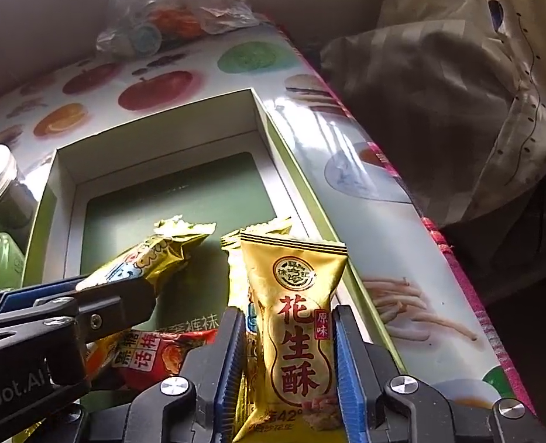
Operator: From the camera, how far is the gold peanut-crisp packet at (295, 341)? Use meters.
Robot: Somewhere near 0.102 meters.
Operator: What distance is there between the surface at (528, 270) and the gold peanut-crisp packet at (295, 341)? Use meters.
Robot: Roughly 0.596 meters.
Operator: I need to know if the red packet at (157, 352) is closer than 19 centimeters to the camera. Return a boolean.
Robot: true
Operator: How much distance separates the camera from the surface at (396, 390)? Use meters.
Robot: The surface at (396, 390) sits about 0.075 meters away.
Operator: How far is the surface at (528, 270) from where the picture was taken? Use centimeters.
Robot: Its depth is about 50.6 centimeters.
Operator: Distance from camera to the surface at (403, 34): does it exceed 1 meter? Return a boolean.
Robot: false
